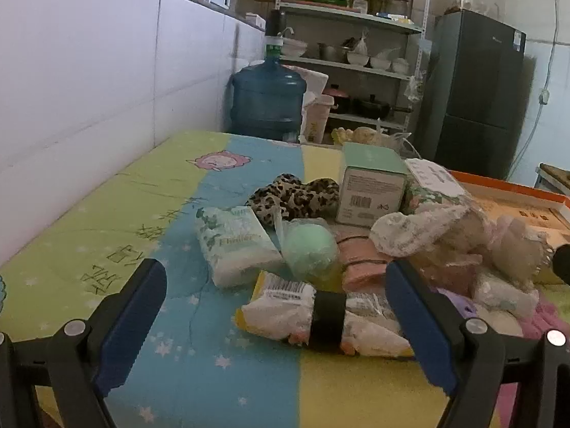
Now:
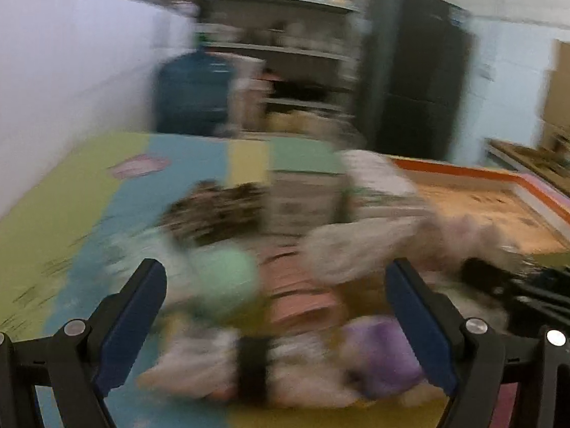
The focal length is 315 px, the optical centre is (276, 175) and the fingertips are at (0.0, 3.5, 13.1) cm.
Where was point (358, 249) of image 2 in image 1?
[417, 227]
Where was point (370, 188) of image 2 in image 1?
[427, 188]
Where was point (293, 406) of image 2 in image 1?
[357, 350]
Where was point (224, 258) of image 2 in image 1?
[308, 229]
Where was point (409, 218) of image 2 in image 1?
[460, 206]
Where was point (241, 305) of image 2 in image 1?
[320, 267]
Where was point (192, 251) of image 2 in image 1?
[279, 224]
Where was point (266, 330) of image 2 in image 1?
[338, 289]
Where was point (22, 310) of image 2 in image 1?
[114, 265]
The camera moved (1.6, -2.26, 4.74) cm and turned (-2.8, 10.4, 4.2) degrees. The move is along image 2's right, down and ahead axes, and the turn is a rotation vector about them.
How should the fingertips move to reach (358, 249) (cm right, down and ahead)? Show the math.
Same point in image 1: (417, 227)
Lens distortion: noticeable, but triangulation still works here
Corrected for the turn = (417, 227) rotated by (2.8, -10.4, -4.2) degrees = (355, 201)
Shift in y = 201 - 249 = -48 px
Pixels from centre = 201 - 175 = 26 px
Depth = (focal length × move down - pixels from centre × move ahead) / shift = (315 × (-2.26) - 26 × 4.74) / (-48) = (-711.9 - 123.24) / (-48) = -835.14 / (-48) = 17.4 cm
Right of the camera ≈ 4.7 cm
Down from the camera ≈ 4.2 cm
From the fingertips = (right, down, depth) - fingertips = (4.7, 4.2, 17.4) - (0.0, 3.5, 13.1) = (4.7, 0.7, 4.3) cm
Between the fingers? no
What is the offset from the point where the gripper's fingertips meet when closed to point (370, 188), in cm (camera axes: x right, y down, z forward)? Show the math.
Same point in image 1: (427, 188)
Lens distortion: noticeable, but triangulation still works here
Corrected for the turn = (427, 188) rotated by (2.8, -10.4, -4.2) degrees = (362, 164)
Shift in y = 164 - 188 = -24 px
Pixels from centre = 164 - 175 = -11 px
Depth = (focal length × move down - pixels from centre × move ahead) / shift = (315 × (-2.26) - (-11) × 4.74) / (-24) = (-711.9 - (-52.14)) / (-24) = -659.76 / (-24) = 27.5 cm
Right of the camera ≈ 8.4 cm
Down from the camera ≈ 1.2 cm
From the fingertips = (right, down, depth) - fingertips = (8.4, 1.2, 27.5) - (0.0, 3.5, 13.1) = (8.4, -2.3, 14.4) cm
Between the fingers? no
